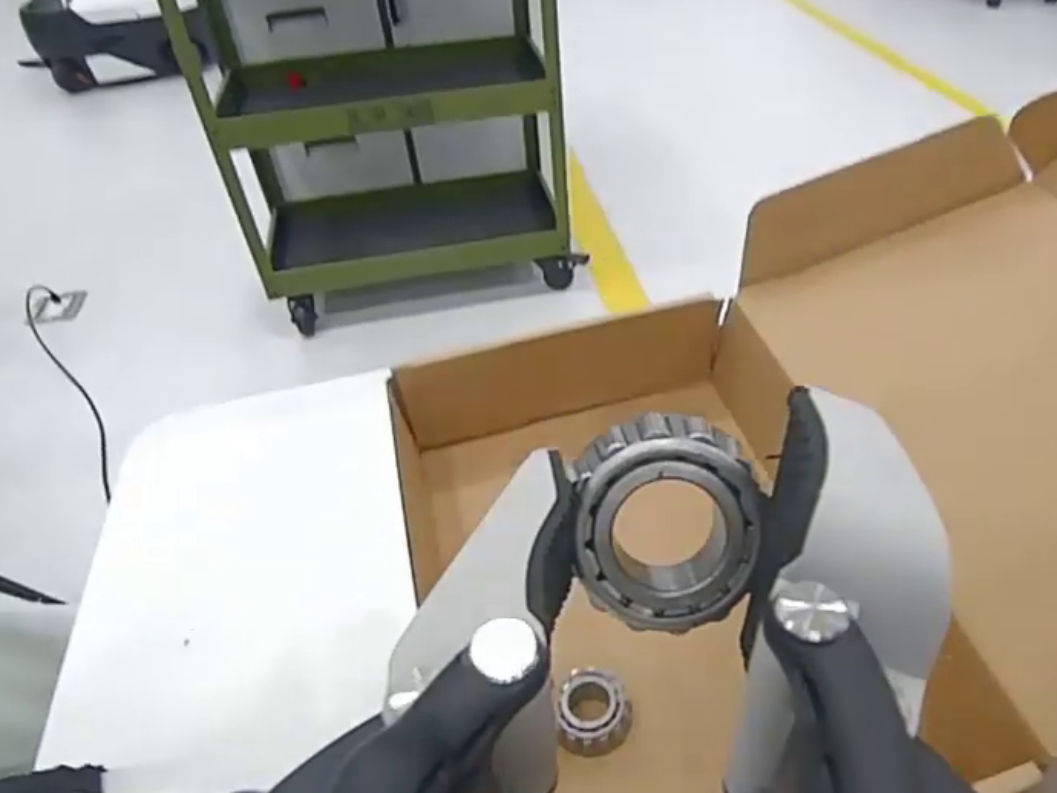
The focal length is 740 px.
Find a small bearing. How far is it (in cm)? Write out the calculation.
Location: (592, 712)
Endpoints: (594, 669), (594, 755)
Size in pixels = 755 − 669 = 86 px
Real size ≈ 3.7 cm
Distance from the camera = focal length × real size ÷ size in pixels = 740 × 3.7 ÷ 86 = 31.8 cm
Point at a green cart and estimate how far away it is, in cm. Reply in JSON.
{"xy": [385, 57], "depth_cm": 145.8}
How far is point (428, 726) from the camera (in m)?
0.08
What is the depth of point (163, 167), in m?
2.09
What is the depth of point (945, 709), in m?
0.30
